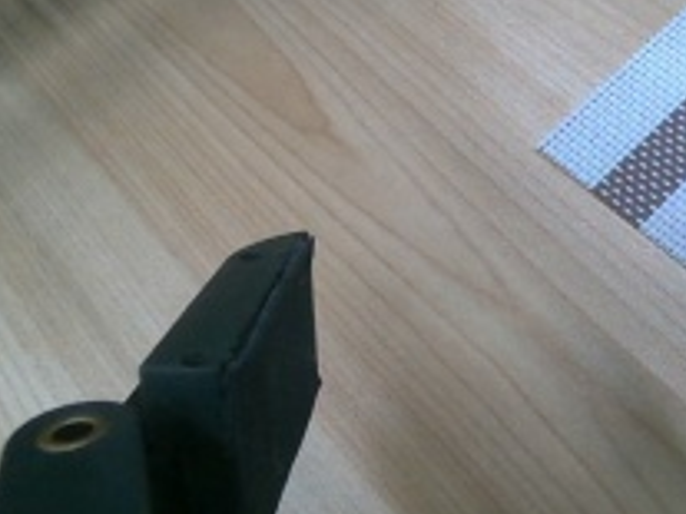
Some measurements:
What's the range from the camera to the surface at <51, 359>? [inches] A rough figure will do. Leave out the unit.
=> 6
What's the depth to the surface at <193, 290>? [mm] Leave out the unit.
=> 141
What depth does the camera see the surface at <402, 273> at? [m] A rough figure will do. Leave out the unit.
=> 0.13
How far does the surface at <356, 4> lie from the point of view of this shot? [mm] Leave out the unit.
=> 161
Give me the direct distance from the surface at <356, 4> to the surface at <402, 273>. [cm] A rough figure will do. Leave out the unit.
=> 7
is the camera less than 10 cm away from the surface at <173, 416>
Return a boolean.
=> true
